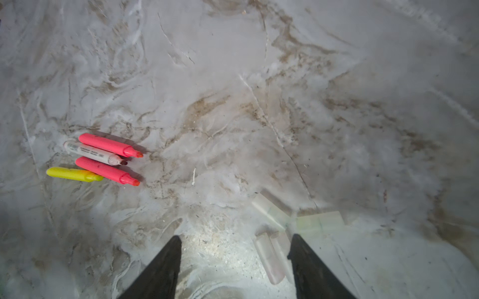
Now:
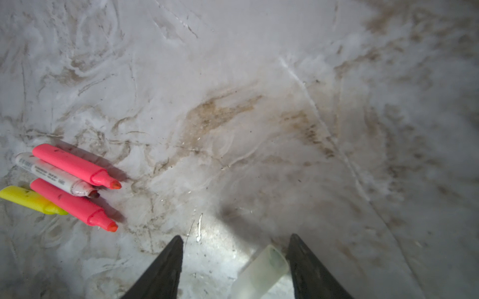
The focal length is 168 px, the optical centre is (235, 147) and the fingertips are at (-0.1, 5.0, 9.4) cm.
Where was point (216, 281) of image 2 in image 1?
[204, 208]
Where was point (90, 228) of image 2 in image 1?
[117, 189]
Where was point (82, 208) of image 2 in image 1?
[115, 172]
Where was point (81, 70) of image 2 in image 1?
[116, 83]
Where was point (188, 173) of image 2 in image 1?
[187, 143]
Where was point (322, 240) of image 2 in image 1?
[261, 171]
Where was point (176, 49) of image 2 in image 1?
[181, 70]
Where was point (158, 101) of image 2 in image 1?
[169, 101]
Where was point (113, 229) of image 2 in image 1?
[136, 183]
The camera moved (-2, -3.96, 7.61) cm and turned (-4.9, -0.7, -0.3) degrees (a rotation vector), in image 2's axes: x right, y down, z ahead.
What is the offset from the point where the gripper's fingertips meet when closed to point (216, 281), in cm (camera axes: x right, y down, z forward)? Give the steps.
Same point in image 1: (204, 208)
Lens distortion: small
Without the rotation = (204, 208) rotated by (4.9, 0.7, 0.3) degrees = (207, 192)
Disparity in y = 192 − 281 = -89 px
Pixels from centre = 192 − 147 = 45 px
Depth = (focal length × move down − pixels from centre × move ahead) / disparity = (168 × (-3.96) − 45 × 7.61) / (-89) = (-665.28 − 342.45) / (-89) = -1007.73 / (-89) = 11.3 cm
Right of the camera ≈ -1.3 cm
Down from the camera ≈ 8.4 cm
Offset = (right, down, depth) − fingertips = (-1.3, 8.4, 11.3) − (-0.1, 5.0, 9.4) = (-1.2, 3.4, 1.9) cm
Would the fingertips close on that exact spot? no
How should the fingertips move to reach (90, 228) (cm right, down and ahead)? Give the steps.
Same point in image 1: (117, 189)
Lens distortion: small
Without the rotation = (117, 189) rotated by (4.9, 0.7, 0.3) degrees = (122, 173)
Disparity in y = 173 − 228 = -55 px
Pixels from centre = 173 − 147 = 26 px
Depth = (focal length × move down − pixels from centre × move ahead) / disparity = (168 × (-3.96) − 26 × 7.61) / (-55) = (-665.28 − 197.86) / (-55) = -863.14 / (-55) = 15.7 cm
Right of the camera ≈ -13.6 cm
Down from the camera ≈ 7.1 cm
Offset = (right, down, depth) − fingertips = (-13.6, 7.1, 15.7) − (-0.1, 5.0, 9.4) = (-13.5, 2.1, 6.3) cm
Would the fingertips close on that exact spot? no
